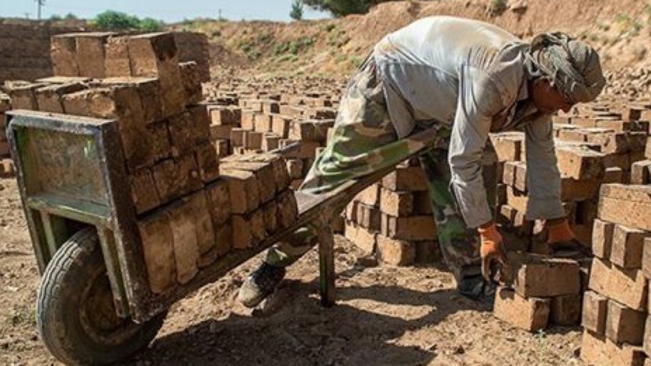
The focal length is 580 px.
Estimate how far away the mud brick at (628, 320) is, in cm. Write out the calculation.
Opposite edges: (618, 303), (618, 344)
True size ≈ 20.3 cm
Size in the image = 344 - 303 = 41 px
Distance = focal length × true size / size in the image = 580 × 20.3 / 41 = 287.2 cm
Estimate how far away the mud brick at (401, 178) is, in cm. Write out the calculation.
Opposite edges: (380, 183), (427, 183)
True size ≈ 35.0 cm
Size in the image = 427 - 380 = 47 px
Distance = focal length × true size / size in the image = 580 × 35.0 / 47 = 431.9 cm
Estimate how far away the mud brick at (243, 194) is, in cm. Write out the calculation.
Opposite edges: (240, 170), (240, 214)
True size ≈ 23.6 cm
Size in the image = 214 - 170 = 44 px
Distance = focal length × true size / size in the image = 580 × 23.6 / 44 = 311.1 cm
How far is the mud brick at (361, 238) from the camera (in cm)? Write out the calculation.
Opposite edges: (343, 231), (376, 246)
True size ≈ 29.5 cm
Size in the image = √((376 - 343)² + (246 - 231)²) = 36 px
Distance = focal length × true size / size in the image = 580 × 29.5 / 36 = 475.3 cm
